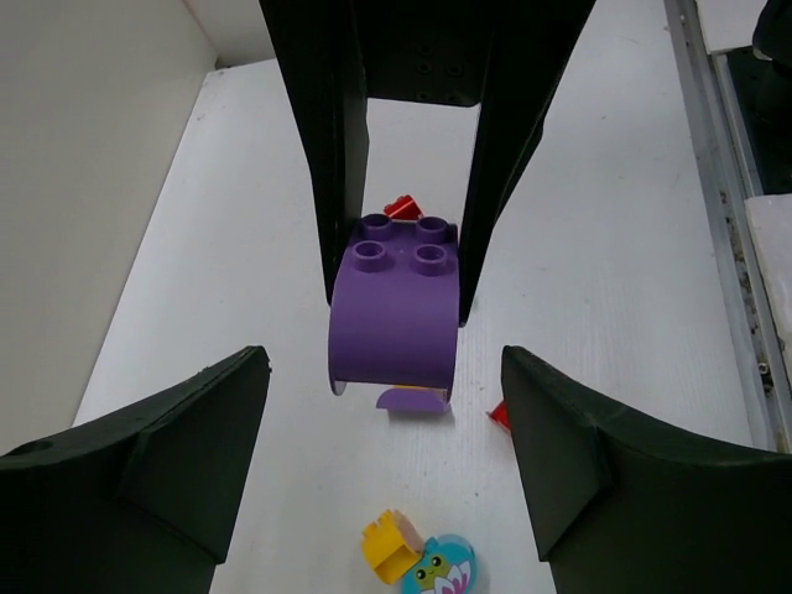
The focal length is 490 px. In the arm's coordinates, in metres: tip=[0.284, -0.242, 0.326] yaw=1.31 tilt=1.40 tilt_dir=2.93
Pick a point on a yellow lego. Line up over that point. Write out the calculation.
Yellow lego: at (391, 545)
Going straight down, the gripper lands at: (380, 356)
Gap right in the picture ≈ -0.079 m (measured parallel to the ground, though from here the point appears right of the landing spot)
Gap up in the picture ≈ -0.042 m
Picture right, in the arm's axes = (cos(yaw), sin(yaw)) = (cos(1.31), sin(1.31)) = (0.258, 0.966)
Picture up, in the arm's axes = (-sin(yaw), cos(yaw)) = (-0.966, 0.258)
Move = gap right × picture right + gap up × picture up = -0.079 × (0.258, 0.966) + (-0.042) × (-0.966, 0.258) = (0.020, -0.087) m
Goal = tip + move = (0.284, -0.242) + (0.020, -0.087) = (0.304, -0.329) m
Distance to move = √(0.020² + (-0.087)²) = 0.089 m
Lined up already (within 0.02 m)? 0.089 ≥ 0.02, so no
